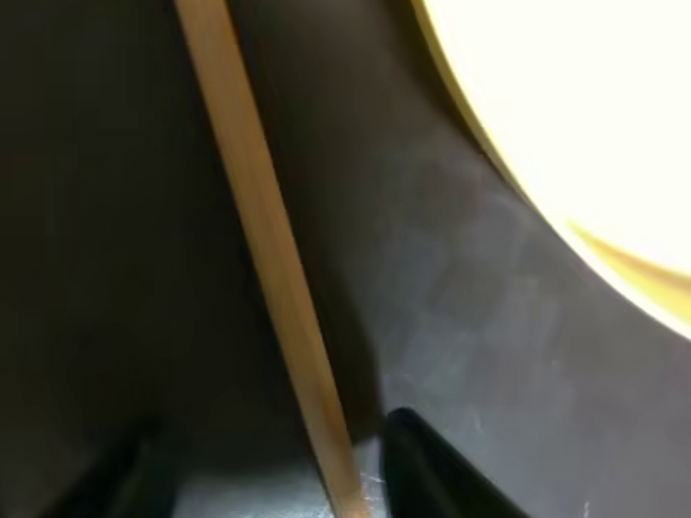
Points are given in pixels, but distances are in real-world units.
The spot at pixel column 343, row 349 and the spot at pixel column 532, row 379 sit about 3.8 centimeters from each other.
From the viewpoint of this photo, the spot at pixel column 240, row 364 is 9.6 centimeters away.
The distance from the spot at pixel column 458, row 445 to the spot at pixel column 31, row 6 is 10.6 centimeters.
In camera coordinates, the spot at pixel column 343, row 349 has a depth of 10.1 centimeters.
When the spot at pixel column 31, row 6 and the spot at pixel column 532, row 379 are compared by distance to the camera, the closer is the spot at pixel column 31, row 6.
